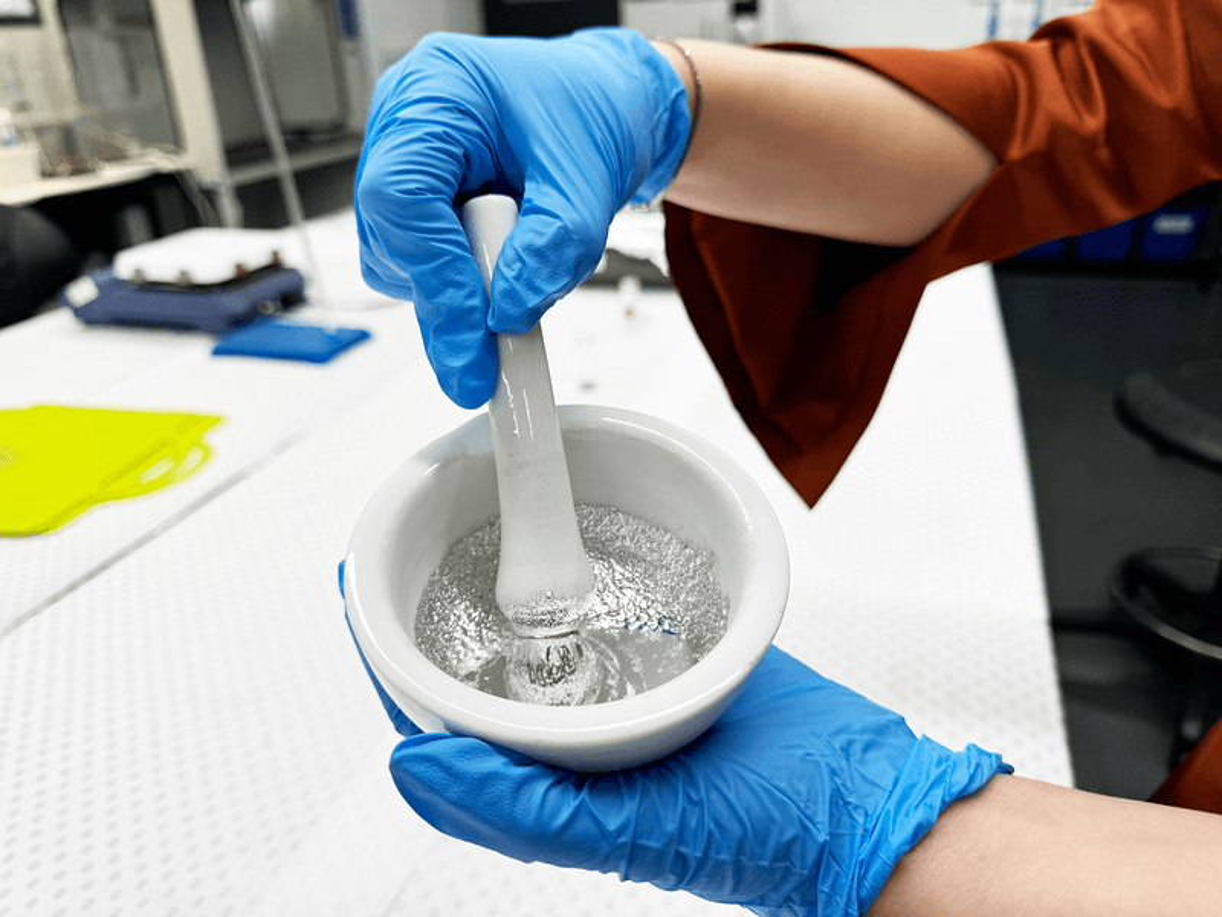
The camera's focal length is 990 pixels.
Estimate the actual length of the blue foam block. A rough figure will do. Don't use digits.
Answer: five inches
